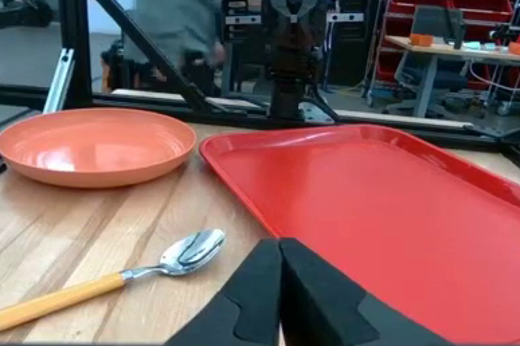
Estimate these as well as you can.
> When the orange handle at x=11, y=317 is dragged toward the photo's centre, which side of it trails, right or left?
Left
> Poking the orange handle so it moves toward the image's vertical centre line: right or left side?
Left
